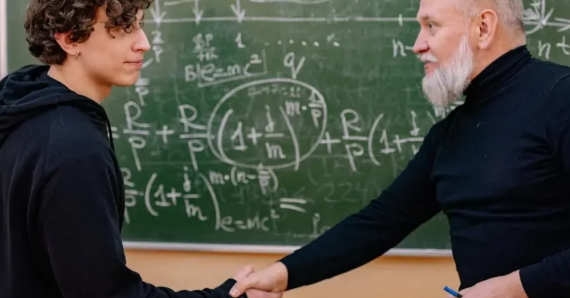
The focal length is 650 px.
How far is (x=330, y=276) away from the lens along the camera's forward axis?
2.05 metres

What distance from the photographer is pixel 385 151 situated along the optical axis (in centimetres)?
260

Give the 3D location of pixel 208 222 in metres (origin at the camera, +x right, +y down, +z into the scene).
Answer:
(-0.31, 0.31, 2.69)

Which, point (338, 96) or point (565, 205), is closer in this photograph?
point (565, 205)

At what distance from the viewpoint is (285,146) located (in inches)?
103

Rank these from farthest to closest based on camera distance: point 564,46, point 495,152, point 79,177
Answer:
point 564,46, point 495,152, point 79,177

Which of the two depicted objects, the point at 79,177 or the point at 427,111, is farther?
the point at 427,111

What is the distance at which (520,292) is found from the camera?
4.85 feet

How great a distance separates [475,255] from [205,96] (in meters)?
1.36

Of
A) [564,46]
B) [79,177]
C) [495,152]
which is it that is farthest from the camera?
[564,46]

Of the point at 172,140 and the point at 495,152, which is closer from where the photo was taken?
the point at 495,152

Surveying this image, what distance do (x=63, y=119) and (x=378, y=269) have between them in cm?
165

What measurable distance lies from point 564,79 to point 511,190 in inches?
11.6

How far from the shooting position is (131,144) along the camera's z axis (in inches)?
106

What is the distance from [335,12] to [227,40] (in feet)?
1.47

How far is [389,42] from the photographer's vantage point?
2578mm

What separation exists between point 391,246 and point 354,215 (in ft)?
0.50

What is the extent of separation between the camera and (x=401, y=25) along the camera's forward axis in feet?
8.43

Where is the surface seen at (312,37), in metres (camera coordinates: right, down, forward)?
(0.11, -0.45, 2.59)

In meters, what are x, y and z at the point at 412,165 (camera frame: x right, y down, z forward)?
(0.39, 0.05, 2.01)

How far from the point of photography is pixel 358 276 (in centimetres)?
268

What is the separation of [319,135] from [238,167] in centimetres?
36

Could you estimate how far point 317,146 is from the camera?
261cm
